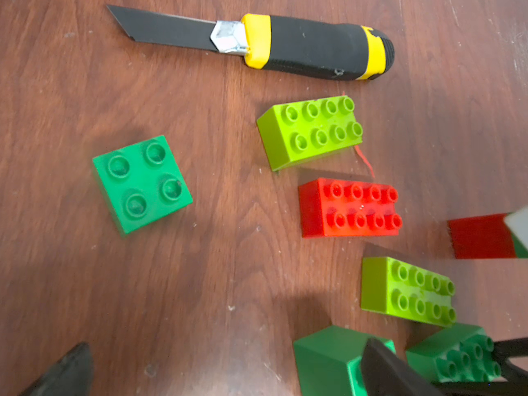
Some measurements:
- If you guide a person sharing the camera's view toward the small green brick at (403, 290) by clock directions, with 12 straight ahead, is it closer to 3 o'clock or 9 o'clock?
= 3 o'clock
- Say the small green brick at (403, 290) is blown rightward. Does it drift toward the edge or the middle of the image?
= the edge
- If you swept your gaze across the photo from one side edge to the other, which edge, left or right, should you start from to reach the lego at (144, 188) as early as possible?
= left
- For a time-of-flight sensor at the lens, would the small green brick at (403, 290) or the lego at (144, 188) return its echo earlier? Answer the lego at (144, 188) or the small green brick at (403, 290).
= the lego
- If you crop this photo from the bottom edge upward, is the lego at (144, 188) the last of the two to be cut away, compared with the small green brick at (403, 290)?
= yes
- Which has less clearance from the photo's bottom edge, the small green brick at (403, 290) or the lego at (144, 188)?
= the small green brick
